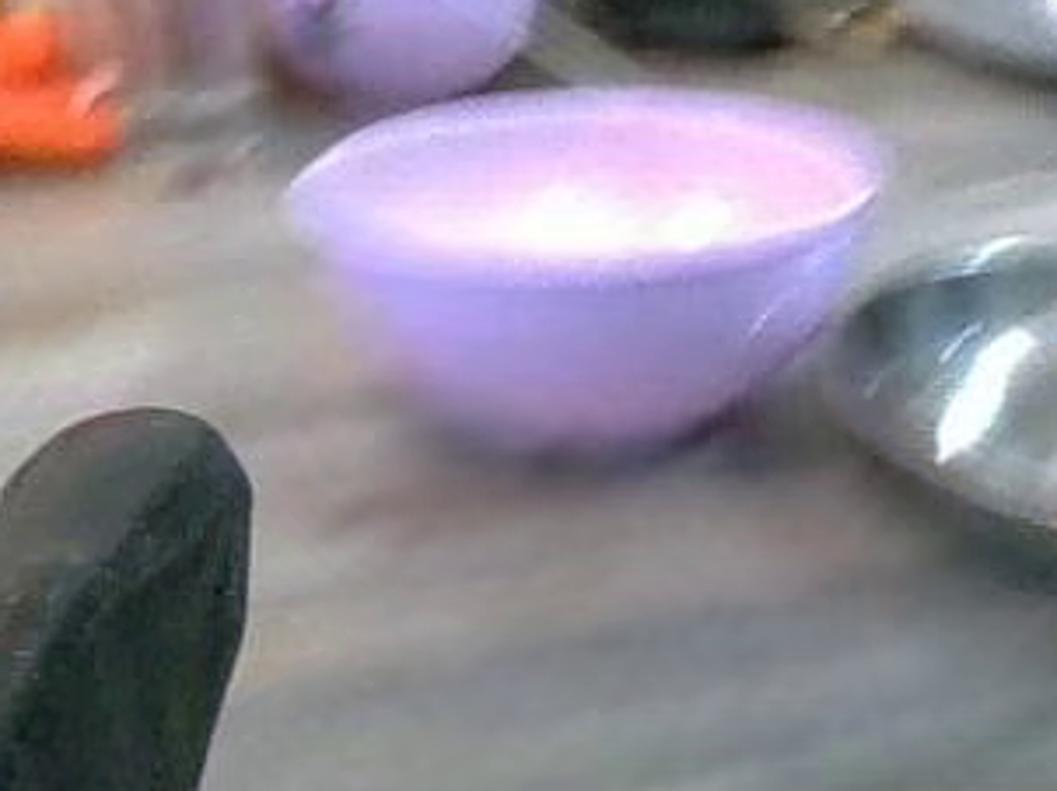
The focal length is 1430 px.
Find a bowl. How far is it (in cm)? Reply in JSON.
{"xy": [533, 330], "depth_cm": 31.4}
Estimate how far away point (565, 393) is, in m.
0.327
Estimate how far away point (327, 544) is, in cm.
32.2
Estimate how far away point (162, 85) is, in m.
0.566
